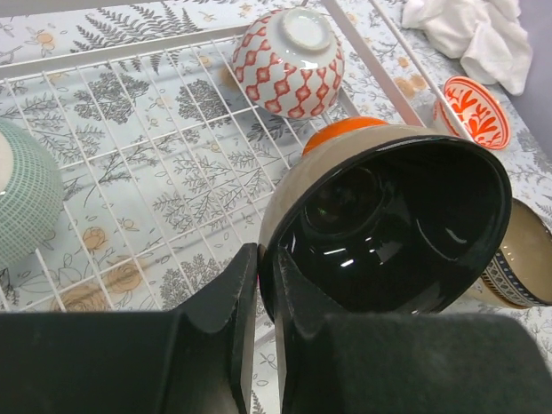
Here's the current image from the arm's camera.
estimated 3D distance, point column 363, row 88 to point column 479, row 92 (metres): 0.167
point column 41, row 274 distance from lens (metres): 0.255
point column 268, row 31 distance from lens (metres): 0.315
